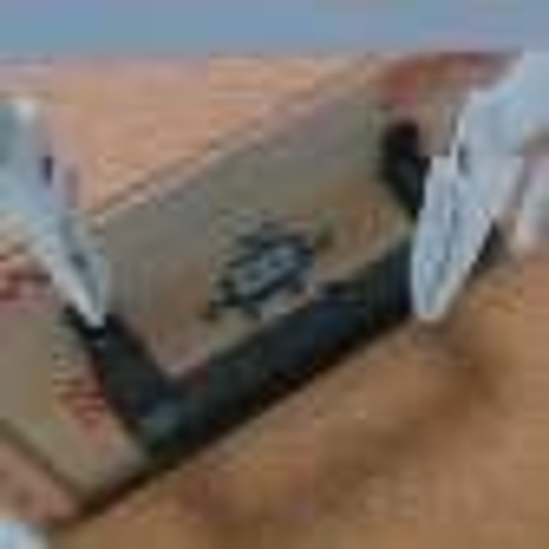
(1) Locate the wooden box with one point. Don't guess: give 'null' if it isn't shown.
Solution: x=277, y=199
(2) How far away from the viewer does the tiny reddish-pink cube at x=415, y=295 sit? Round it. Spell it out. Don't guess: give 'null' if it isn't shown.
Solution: null
